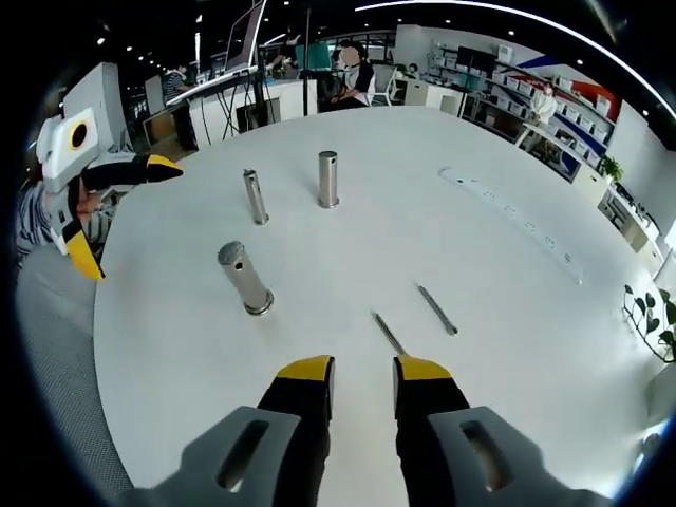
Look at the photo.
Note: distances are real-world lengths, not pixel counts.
The distance separating pixel (527, 322) and pixel (434, 368) is roughly 16.1 centimetres.
Pixel (285, 142) sits 40.0 centimetres from the camera.
The distance of pixel (339, 89) from pixel (285, 142) is about 217.6 centimetres.
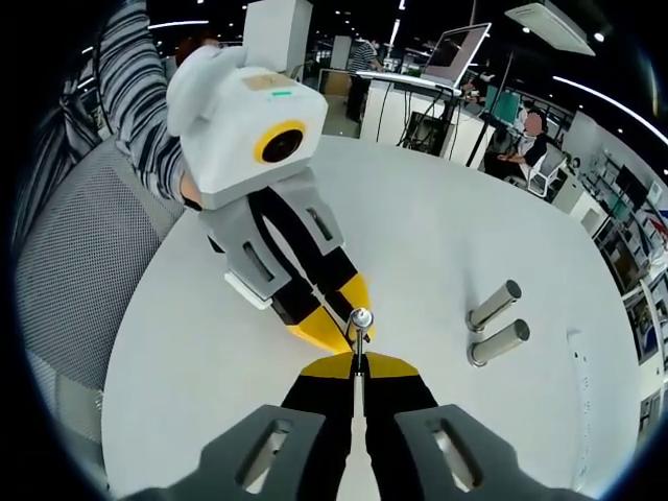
The distance separating pixel (515, 147) and pixel (484, 191) is roughly 208.4 centimetres.
Pixel (484, 191) sits 39.8 centimetres from the camera.
The distance of pixel (363, 221) from pixel (223, 397) is about 23.6 centimetres.
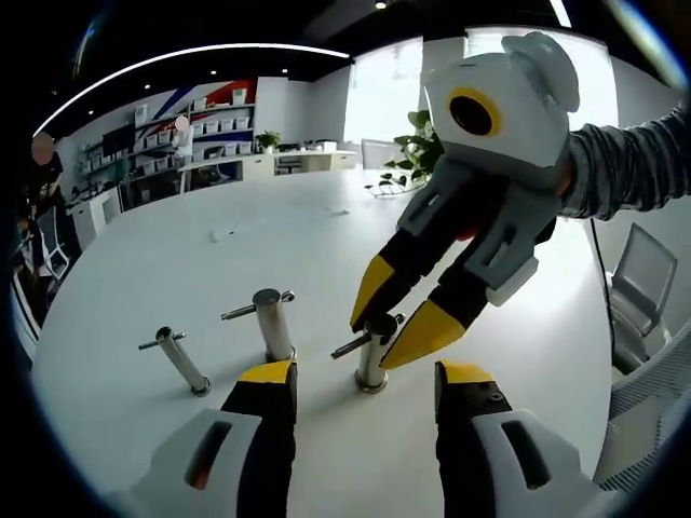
The distance separating pixel (180, 186) and pixel (350, 158) is roughly 242.9 centimetres.
Pixel (315, 90) sits 427.3 centimetres from the camera.
The distance of pixel (393, 154) from pixel (538, 290) is about 162.5 centimetres.
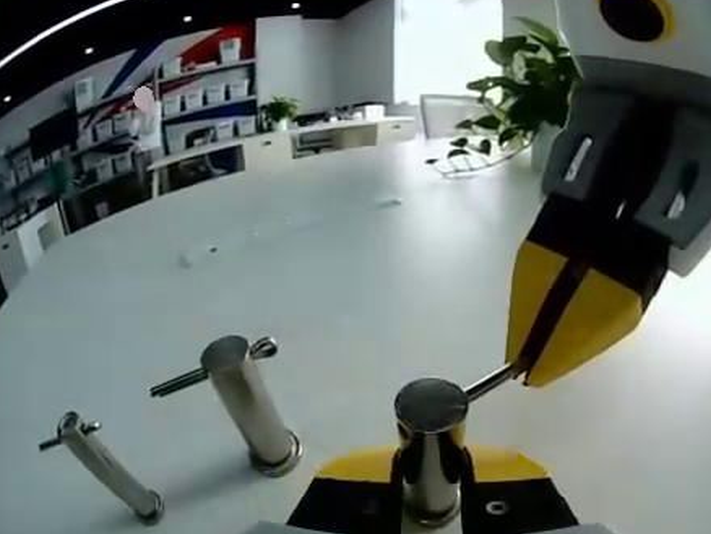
The distance separating pixel (203, 132) and pixel (422, 200) is roughly 498.0 centimetres.
Pixel (581, 294) sits 9.3 centimetres from the camera.
The distance of pixel (379, 440) from pixel (542, 297) is about 9.8 centimetres.
